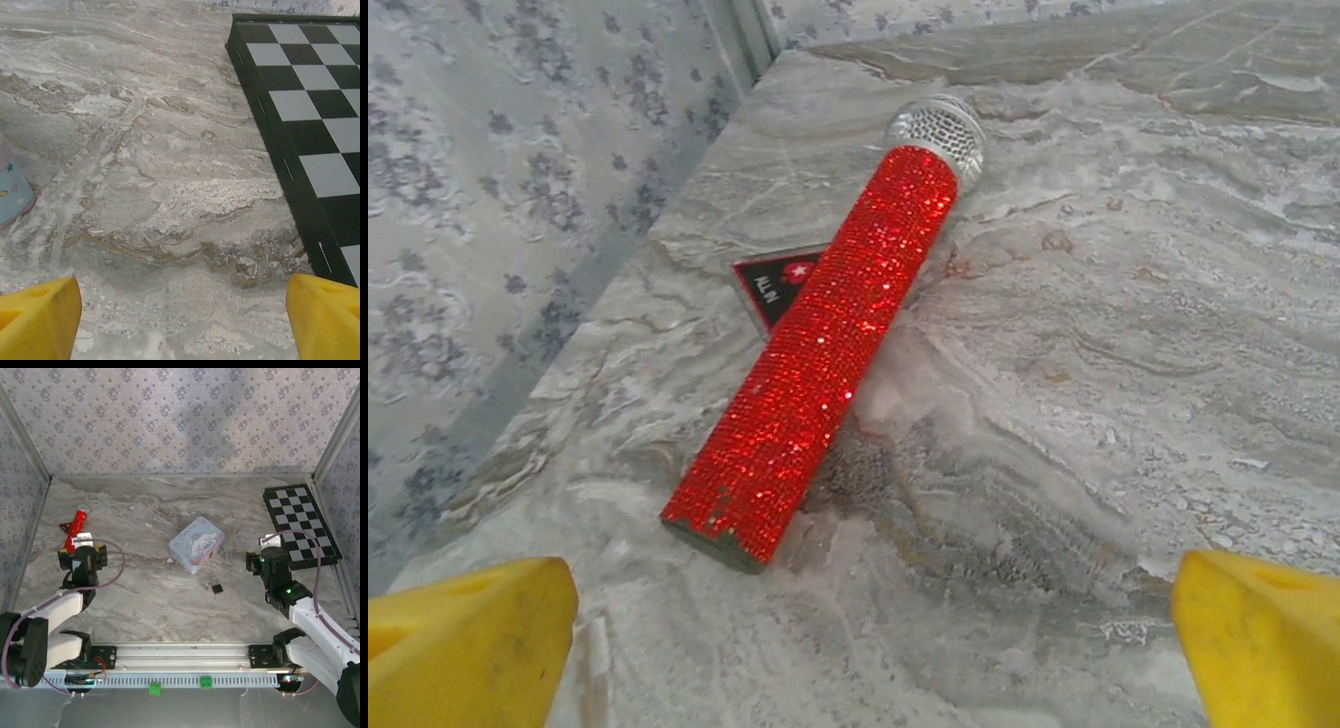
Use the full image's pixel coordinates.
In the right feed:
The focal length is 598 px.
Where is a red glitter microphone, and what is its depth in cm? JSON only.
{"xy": [824, 343], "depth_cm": 21.4}
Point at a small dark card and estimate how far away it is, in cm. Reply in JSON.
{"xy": [775, 283], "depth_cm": 28.6}
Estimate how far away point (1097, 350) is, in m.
0.225
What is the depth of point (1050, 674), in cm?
16.4
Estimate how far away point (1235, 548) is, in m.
0.171
